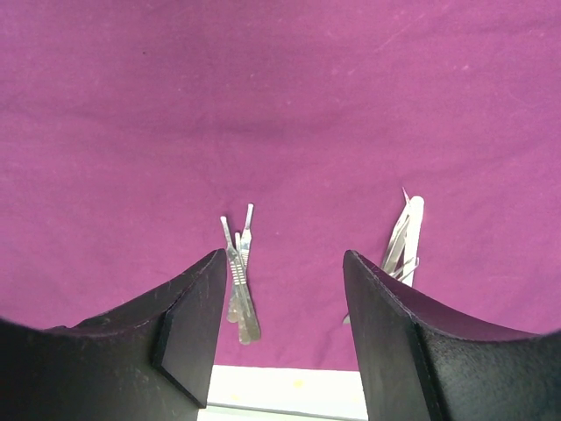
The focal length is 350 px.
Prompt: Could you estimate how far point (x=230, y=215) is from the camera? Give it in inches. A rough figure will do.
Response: Approximately 11 inches

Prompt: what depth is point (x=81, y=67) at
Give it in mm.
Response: Approximately 237 millimetres

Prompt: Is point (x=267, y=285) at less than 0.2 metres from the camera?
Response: No

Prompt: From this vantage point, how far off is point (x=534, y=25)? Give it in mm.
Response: Approximately 205 millimetres

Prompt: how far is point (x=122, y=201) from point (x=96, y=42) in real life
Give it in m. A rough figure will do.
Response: Approximately 0.12 metres

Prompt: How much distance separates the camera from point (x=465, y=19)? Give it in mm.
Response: Approximately 207 millimetres

